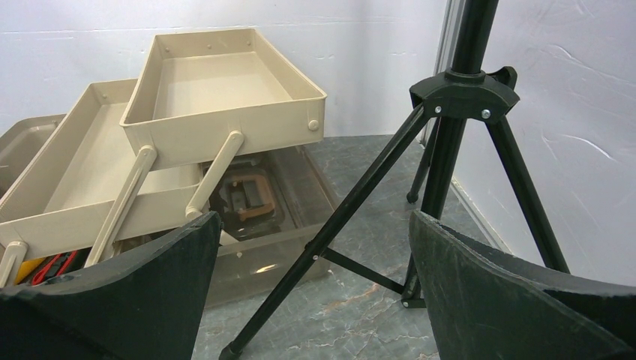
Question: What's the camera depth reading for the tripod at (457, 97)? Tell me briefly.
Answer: Around 21.4 cm.

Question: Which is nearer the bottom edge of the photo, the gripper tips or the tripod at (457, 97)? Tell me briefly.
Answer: The gripper tips are nearer the bottom of the photo than the tripod at (457, 97).

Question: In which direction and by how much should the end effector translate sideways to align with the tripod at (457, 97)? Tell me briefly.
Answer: It's 9.5 cm to the right.

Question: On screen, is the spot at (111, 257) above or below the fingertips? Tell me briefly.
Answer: In the photo, the spot at (111, 257) is below the fingertips.

